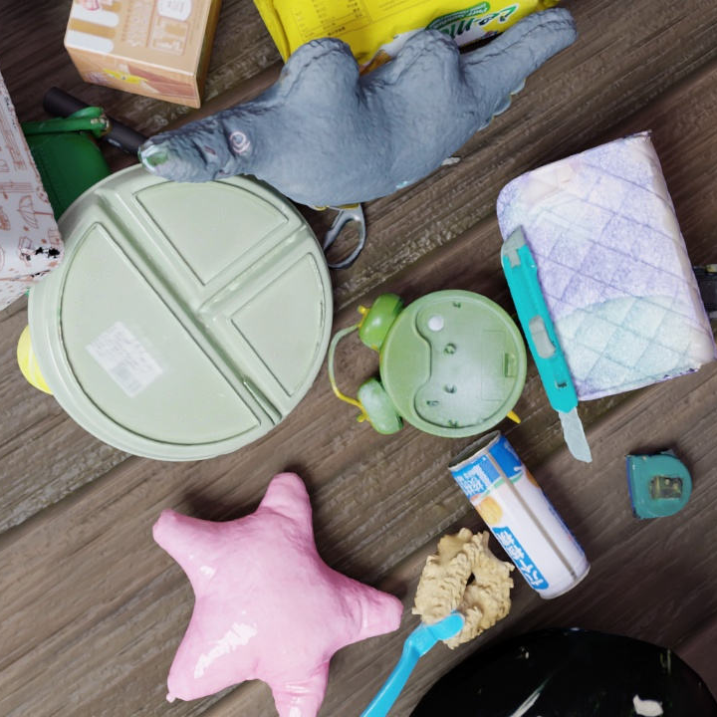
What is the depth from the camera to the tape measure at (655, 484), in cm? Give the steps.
Edge pixels: (658, 452), (658, 518)
Real size across the view ≈ 5.7 cm
Apparent size = 518 - 452 = 66 px
Focal length ≈ 910 px
Depth = focal length × real size / apparent size = 910 × 5.7 / 66 = 78.6 cm
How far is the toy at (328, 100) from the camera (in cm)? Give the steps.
Edge pixels: (141, 158), (575, 26)
Real size across the view ≈ 33.8 cm
Apparent size = √((575 - 141)² + (158 - 26)²) = 454 px
Depth = focal length × real size / apparent size = 910 × 33.8 / 454 = 67.7 cm
